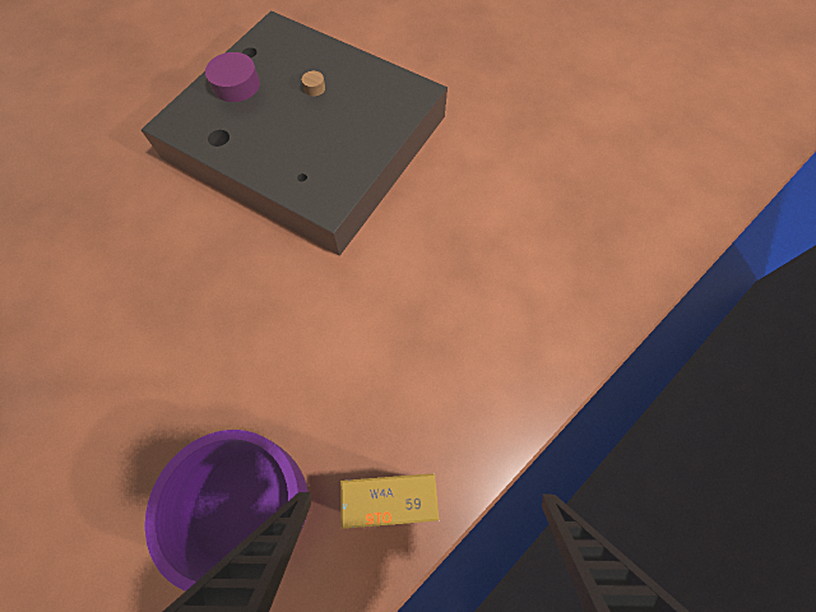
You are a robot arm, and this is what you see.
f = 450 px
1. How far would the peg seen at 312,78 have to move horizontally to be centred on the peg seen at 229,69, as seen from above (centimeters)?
5.5 cm
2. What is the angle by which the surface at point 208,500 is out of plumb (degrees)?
90 degrees
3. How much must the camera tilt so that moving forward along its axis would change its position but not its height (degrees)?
67 degrees
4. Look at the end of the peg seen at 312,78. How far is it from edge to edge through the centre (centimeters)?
1.5 cm
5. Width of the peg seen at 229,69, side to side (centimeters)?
3.3 cm
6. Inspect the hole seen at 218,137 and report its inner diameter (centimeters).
1.4 cm
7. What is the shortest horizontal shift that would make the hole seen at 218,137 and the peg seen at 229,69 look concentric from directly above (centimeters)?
4.8 cm
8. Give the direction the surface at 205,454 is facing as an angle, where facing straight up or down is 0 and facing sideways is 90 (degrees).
87 degrees
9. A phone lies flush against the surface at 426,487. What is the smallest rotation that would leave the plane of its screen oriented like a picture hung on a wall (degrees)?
90 degrees
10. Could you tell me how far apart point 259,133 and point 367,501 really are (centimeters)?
24.2 cm
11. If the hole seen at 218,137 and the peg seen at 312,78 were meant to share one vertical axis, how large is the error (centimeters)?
7.4 cm
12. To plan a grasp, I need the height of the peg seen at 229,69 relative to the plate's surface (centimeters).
1.3 cm
